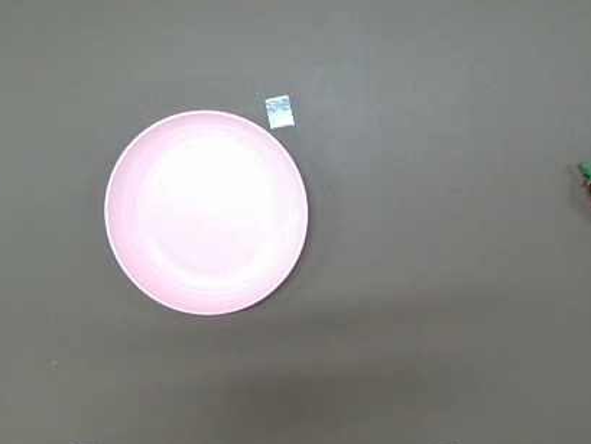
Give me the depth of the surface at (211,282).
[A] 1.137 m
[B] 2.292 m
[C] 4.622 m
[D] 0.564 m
D
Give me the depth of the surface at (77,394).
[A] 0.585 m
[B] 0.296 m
A
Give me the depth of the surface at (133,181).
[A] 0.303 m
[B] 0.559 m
B
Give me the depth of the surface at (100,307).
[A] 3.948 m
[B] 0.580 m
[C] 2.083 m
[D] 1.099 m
B
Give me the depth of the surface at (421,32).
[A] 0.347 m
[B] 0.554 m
B
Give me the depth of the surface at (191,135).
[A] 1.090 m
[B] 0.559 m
B
